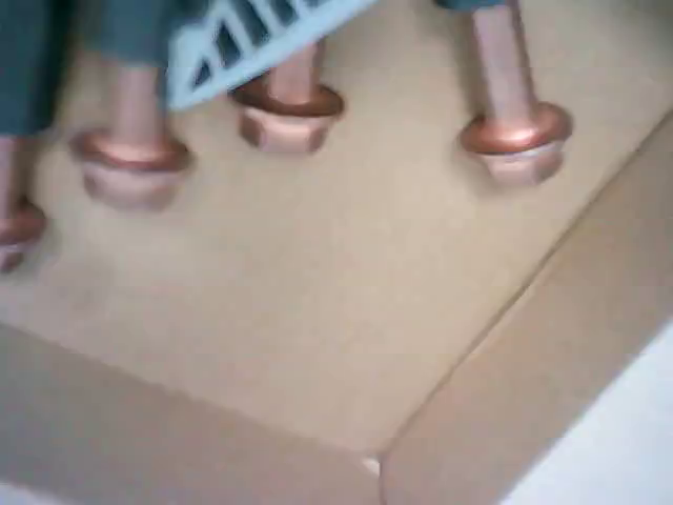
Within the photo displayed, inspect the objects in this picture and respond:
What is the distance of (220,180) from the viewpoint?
0.350 ft

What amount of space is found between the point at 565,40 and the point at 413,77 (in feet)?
0.10

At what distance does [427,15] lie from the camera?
9.2 centimetres

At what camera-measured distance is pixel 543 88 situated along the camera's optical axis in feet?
0.33

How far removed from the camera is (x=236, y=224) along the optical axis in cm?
11.2

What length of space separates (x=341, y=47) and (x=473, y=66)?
27 mm

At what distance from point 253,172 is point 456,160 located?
4.6cm

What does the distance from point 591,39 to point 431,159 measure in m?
0.04

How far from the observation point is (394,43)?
9.5 centimetres

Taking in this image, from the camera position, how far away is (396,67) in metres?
0.10

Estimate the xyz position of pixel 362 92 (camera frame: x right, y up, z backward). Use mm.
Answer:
(3, 33, -99)

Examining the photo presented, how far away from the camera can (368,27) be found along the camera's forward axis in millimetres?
93

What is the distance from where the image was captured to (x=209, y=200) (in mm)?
109

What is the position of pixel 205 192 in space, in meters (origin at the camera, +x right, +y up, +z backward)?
(-0.032, 0.014, -0.108)
